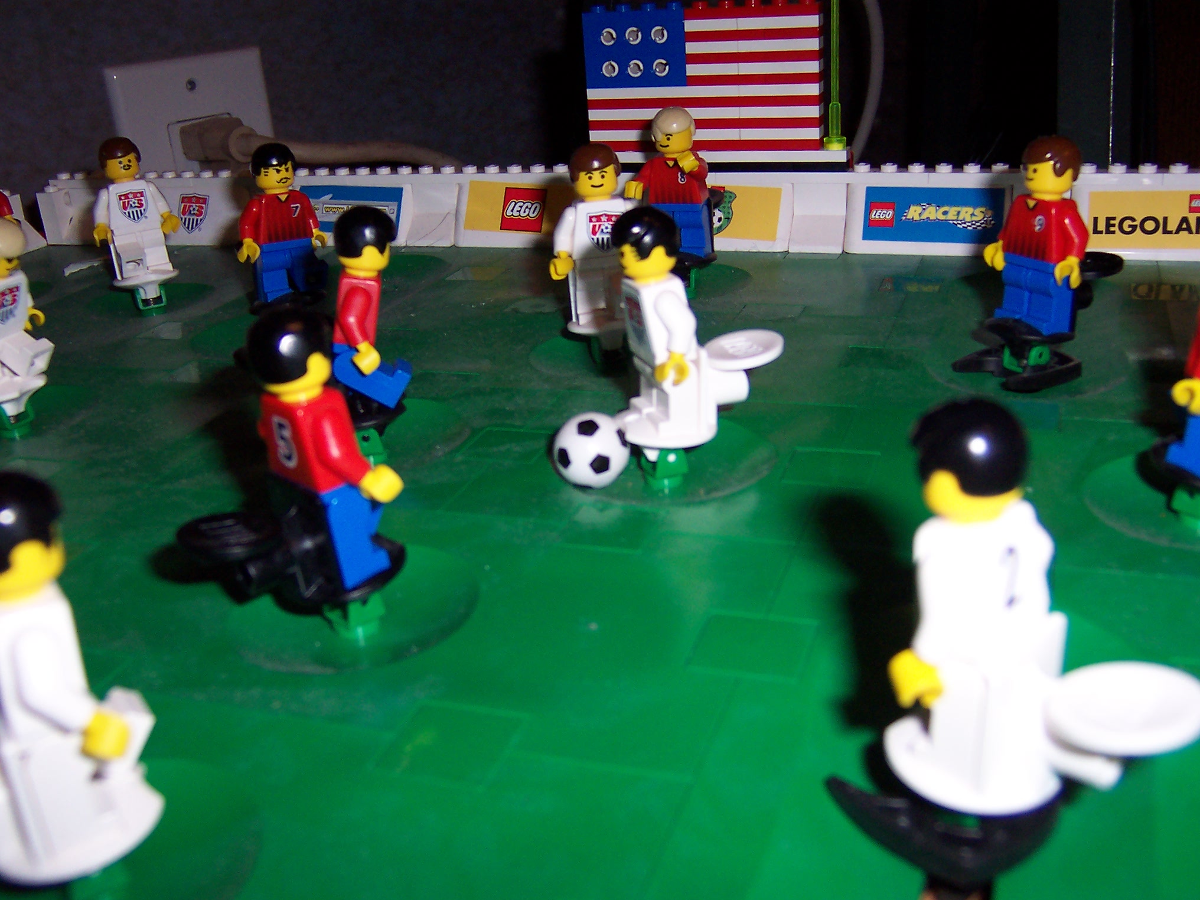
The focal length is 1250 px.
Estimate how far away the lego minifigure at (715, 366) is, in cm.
22.8
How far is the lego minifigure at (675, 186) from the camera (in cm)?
35.5
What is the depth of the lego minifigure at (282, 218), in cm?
34.0
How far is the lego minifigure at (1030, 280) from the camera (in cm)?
27.0
